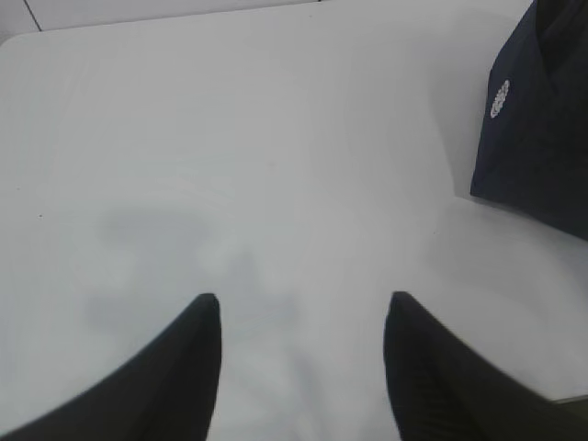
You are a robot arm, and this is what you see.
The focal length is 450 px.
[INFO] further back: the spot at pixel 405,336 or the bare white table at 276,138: The bare white table at 276,138.
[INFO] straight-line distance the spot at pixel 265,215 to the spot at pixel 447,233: 17 cm.
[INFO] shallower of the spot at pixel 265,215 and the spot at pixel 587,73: The spot at pixel 587,73.
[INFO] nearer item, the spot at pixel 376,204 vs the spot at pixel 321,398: The spot at pixel 321,398.
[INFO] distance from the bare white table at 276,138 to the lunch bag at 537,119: 25 cm.
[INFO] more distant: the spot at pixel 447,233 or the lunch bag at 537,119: The spot at pixel 447,233.
